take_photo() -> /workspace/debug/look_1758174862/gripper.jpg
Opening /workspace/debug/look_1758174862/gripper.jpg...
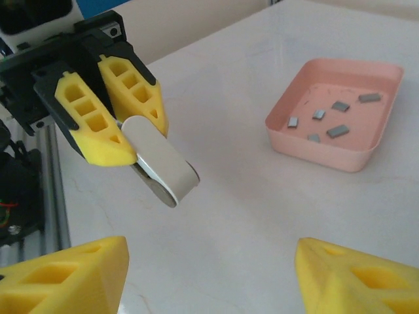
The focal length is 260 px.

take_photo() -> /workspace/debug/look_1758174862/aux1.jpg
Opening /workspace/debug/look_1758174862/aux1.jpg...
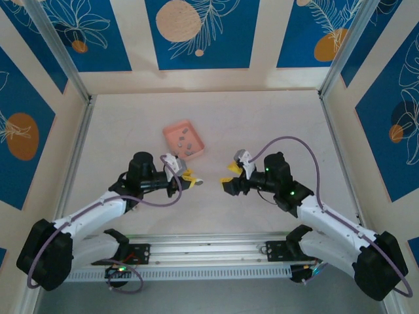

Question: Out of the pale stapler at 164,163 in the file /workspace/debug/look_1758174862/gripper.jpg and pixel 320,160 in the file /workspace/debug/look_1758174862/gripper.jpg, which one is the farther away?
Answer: Pixel 320,160 in the file /workspace/debug/look_1758174862/gripper.jpg.

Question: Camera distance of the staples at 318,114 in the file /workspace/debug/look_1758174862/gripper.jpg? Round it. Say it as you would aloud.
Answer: Thirty-seven centimetres.

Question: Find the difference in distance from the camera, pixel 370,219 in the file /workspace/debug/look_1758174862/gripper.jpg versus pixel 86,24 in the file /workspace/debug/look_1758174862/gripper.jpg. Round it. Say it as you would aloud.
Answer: Eight centimetres.

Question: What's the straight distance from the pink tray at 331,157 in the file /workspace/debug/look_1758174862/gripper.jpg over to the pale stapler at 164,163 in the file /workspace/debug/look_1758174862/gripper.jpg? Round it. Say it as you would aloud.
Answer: Twenty-two centimetres.

